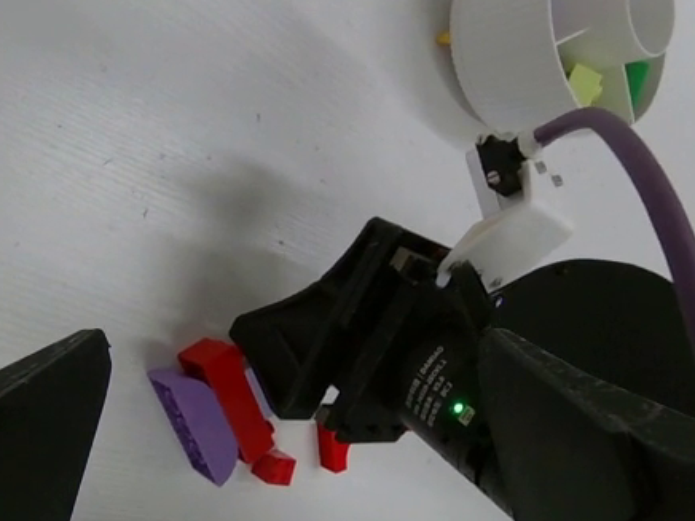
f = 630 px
**Using depth, how far is point x=11, y=512 from point x=200, y=357 in millimeters?**
Roughly 217 millimeters.

**Between point x=420, y=494 and point x=427, y=429, what's the distance in millimeters?**
Around 227 millimeters.

**Compare point x=553, y=507 with point x=619, y=85: which one is closer to the camera?**
It's point x=553, y=507.

**Guess how far point x=200, y=357 is from the lens. Use millimeters.**
Depth: 316 millimeters.

**Which one's nearer, point x=420, y=494 or point x=11, y=512?**
Point x=11, y=512, it seems.

**What's the camera depth reading for point x=230, y=148 in millimeters?**
I'd estimate 345 millimeters.

**i need the depth for point x=427, y=429
Use millimeters.**
About 252 millimeters from the camera.

